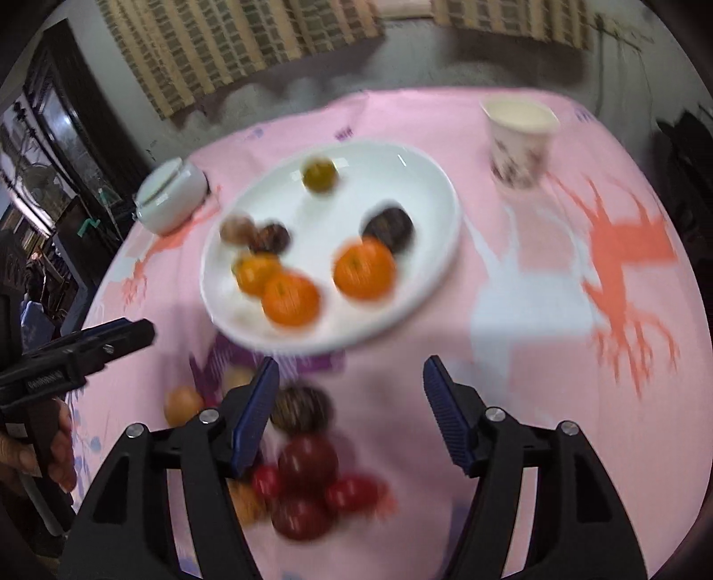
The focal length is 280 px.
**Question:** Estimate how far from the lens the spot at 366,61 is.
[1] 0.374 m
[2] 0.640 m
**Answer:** 2

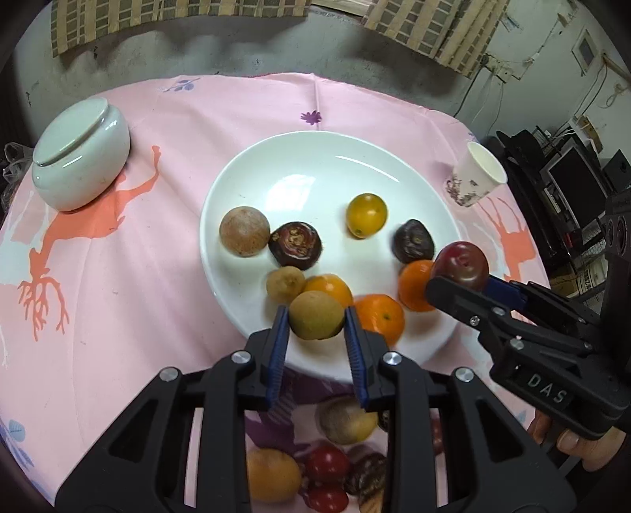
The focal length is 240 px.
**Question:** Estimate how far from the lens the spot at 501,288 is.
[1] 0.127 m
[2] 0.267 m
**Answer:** 1

